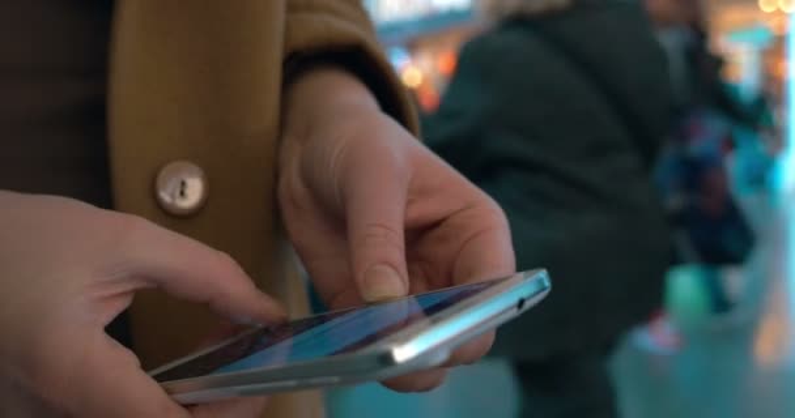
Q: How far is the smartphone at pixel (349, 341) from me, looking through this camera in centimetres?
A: Roughly 44 cm.
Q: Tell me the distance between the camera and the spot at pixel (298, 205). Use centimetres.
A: Roughly 61 cm.
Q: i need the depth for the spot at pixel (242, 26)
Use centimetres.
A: Roughly 61 cm.
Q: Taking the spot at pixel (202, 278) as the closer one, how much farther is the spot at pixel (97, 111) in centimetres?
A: Roughly 10 cm.
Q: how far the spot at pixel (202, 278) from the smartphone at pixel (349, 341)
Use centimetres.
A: Roughly 10 cm.
